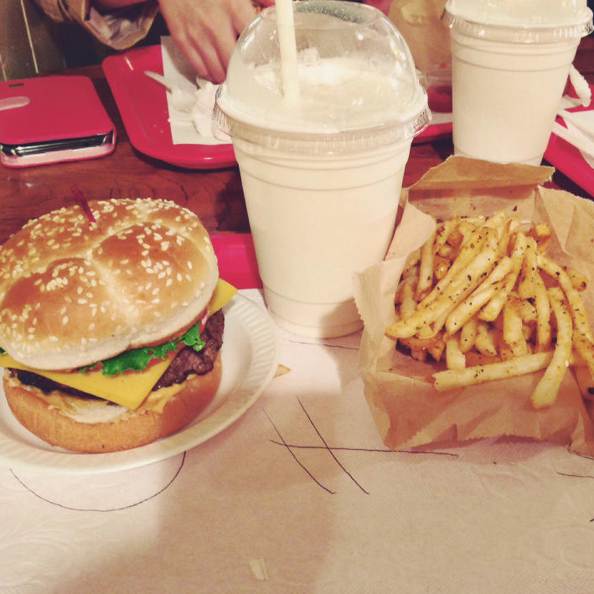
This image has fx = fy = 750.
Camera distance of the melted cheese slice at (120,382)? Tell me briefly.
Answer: 346 mm or so.
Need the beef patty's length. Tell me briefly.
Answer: Probably 99 mm.
